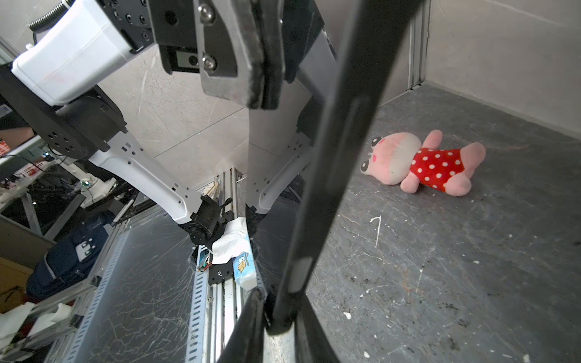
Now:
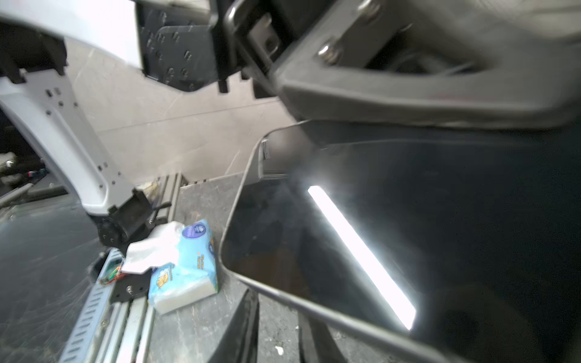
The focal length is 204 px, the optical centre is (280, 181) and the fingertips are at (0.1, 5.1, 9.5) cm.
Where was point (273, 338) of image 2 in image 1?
[341, 306]
